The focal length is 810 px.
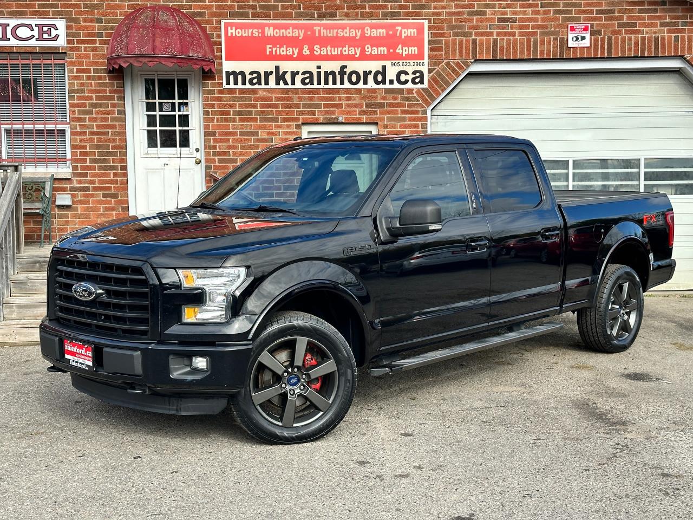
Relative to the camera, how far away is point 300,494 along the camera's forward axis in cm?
395

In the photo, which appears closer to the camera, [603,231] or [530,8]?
[603,231]

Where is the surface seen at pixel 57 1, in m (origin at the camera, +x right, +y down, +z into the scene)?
(-3.83, -3.42, 10.70)

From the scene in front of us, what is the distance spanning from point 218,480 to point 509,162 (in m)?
3.41

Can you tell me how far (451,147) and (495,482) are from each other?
256 centimetres

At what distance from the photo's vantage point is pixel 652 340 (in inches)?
303

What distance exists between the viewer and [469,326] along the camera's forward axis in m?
5.70

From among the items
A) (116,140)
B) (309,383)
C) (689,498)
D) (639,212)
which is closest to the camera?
(689,498)

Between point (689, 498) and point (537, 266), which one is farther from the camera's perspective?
point (537, 266)

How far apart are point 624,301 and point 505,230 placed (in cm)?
191

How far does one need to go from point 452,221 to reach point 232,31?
6382 mm

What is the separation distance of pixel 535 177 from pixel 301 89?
210 inches

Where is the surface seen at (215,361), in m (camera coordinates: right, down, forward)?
(-0.71, 0.55, 4.36)

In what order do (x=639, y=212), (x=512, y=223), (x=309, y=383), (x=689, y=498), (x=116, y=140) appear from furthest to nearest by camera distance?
(x=116, y=140) > (x=639, y=212) > (x=512, y=223) > (x=309, y=383) > (x=689, y=498)

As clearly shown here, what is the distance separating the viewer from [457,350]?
18.4 feet

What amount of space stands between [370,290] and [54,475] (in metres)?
2.06

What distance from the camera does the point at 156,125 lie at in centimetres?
1105

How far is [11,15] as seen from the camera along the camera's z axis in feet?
34.9

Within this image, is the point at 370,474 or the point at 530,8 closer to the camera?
the point at 370,474

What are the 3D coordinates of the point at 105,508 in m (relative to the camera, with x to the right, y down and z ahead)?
(-1.13, 1.16, 3.78)

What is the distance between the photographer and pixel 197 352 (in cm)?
436

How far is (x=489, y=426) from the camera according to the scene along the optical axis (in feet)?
16.5

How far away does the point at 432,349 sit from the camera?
5727 mm
